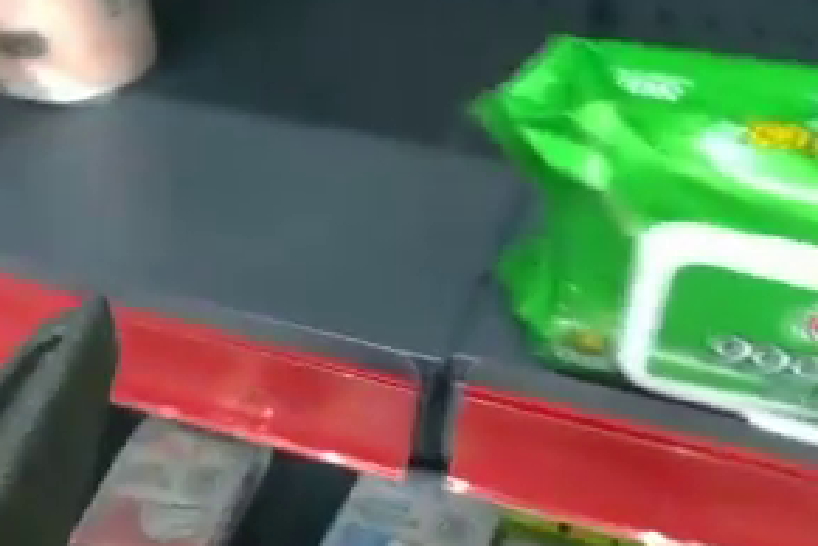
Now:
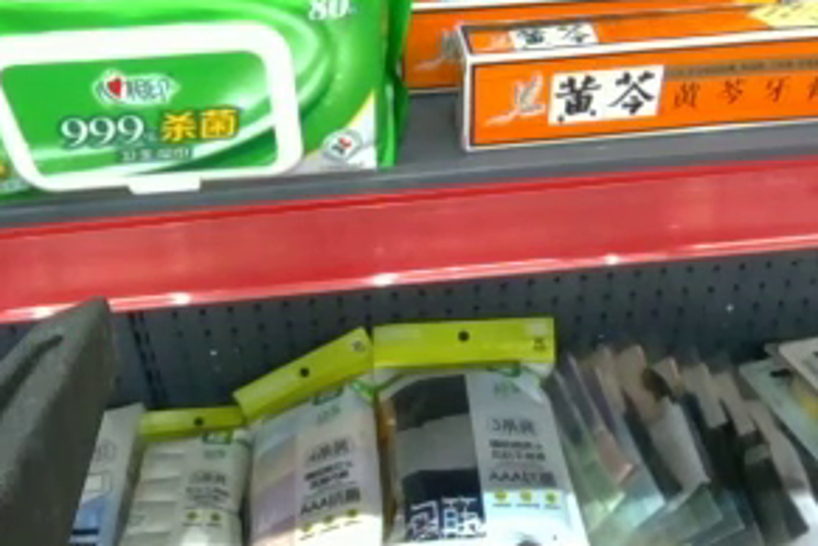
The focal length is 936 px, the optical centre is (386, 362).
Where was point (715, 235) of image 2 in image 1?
out of view
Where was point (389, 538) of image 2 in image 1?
out of view
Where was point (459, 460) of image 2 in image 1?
out of view
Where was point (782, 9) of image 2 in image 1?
out of view
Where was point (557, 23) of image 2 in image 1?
out of view
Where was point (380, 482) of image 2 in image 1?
out of view
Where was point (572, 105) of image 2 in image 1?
out of view
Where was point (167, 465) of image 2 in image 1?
out of view
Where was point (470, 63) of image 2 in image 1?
out of view
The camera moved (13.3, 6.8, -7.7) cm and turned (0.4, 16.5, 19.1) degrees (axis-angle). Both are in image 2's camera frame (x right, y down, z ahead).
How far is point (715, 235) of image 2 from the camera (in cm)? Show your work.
Match in image 1: out of view, so can't triangulate
Estimated depth: about 41.5 cm
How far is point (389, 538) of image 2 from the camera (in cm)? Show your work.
Match in image 1: out of view, so can't triangulate
Estimated depth: about 67.2 cm
